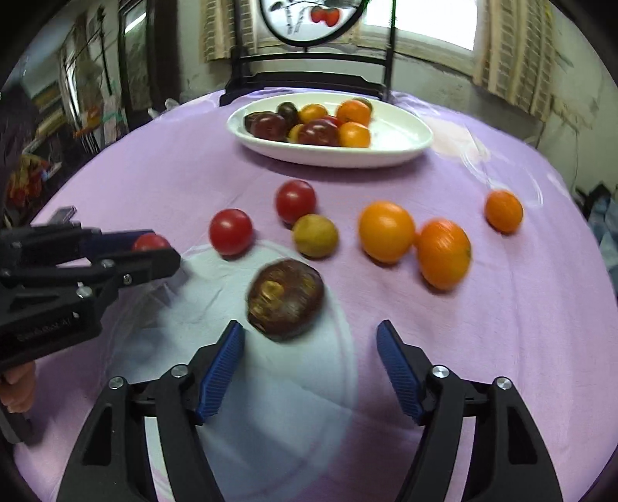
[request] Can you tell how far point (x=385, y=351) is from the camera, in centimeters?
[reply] 10.2 cm.
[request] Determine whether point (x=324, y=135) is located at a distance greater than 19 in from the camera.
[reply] No.
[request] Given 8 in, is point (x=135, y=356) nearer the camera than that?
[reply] Yes.
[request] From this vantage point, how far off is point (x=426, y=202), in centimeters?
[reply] 19.3 cm.
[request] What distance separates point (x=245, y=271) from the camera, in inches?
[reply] 5.8 in.
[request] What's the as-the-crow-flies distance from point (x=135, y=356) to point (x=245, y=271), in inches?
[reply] 3.6 in.
